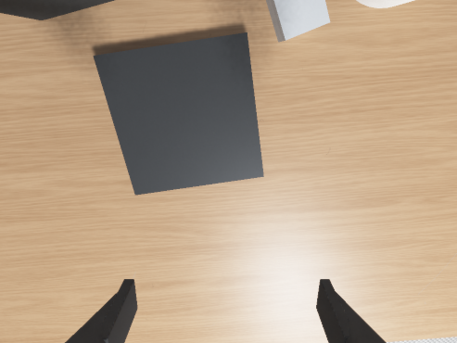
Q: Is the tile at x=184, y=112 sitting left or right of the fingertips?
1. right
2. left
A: 2
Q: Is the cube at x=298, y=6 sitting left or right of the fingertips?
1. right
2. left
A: 1
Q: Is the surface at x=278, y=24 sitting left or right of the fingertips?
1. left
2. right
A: 2
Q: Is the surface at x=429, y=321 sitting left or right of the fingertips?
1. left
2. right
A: 2
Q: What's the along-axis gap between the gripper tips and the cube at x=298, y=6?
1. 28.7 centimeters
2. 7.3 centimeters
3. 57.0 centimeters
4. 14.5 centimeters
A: 2
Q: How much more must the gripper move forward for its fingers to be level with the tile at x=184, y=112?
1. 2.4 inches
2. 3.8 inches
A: 2
